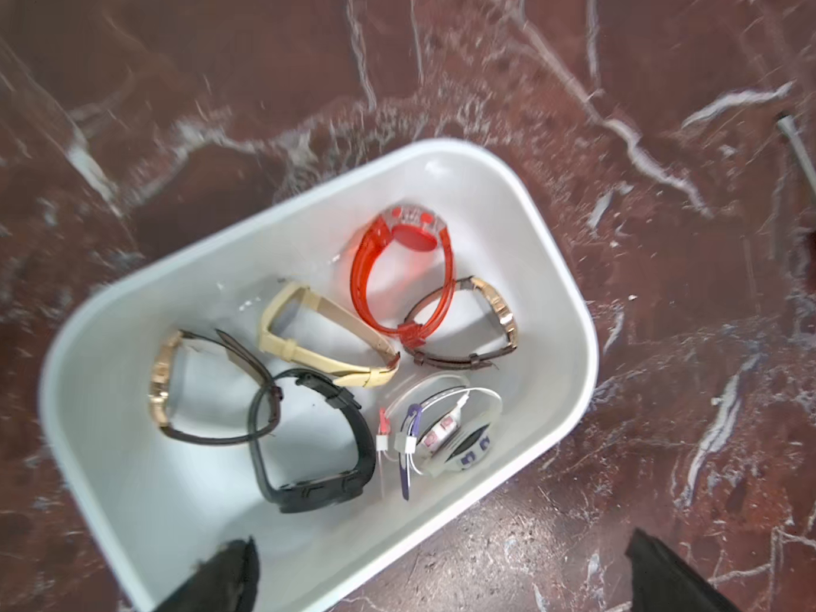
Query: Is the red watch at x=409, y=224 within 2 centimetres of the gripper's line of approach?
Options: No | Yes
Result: No
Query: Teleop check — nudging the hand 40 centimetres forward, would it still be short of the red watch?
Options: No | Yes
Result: No
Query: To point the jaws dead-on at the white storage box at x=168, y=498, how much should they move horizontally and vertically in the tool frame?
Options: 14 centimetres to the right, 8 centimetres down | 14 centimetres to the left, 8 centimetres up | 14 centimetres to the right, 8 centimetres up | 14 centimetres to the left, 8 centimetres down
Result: 14 centimetres to the left, 8 centimetres down
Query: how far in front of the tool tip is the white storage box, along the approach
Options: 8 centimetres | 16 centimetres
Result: 8 centimetres
